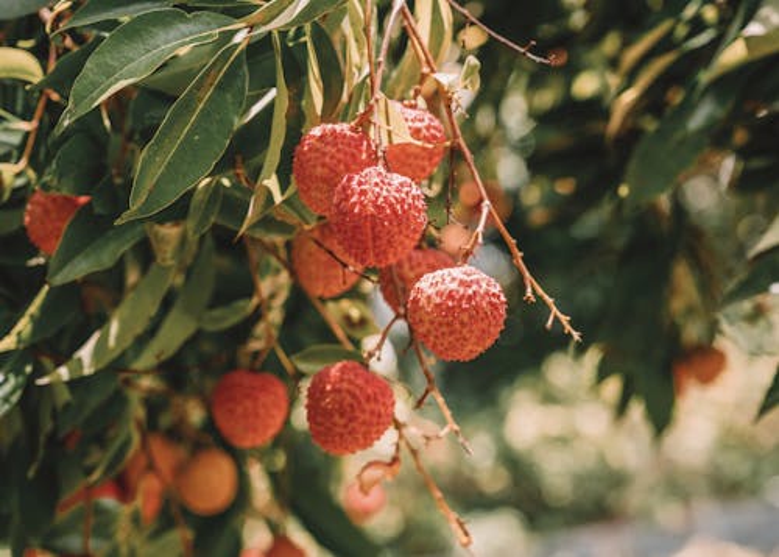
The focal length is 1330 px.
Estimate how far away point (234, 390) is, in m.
0.573
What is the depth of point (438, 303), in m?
0.443
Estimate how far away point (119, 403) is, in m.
0.586
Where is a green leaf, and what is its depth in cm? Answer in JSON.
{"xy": [190, 134], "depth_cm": 41.8}
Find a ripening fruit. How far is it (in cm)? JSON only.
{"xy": [457, 312], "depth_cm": 44.3}
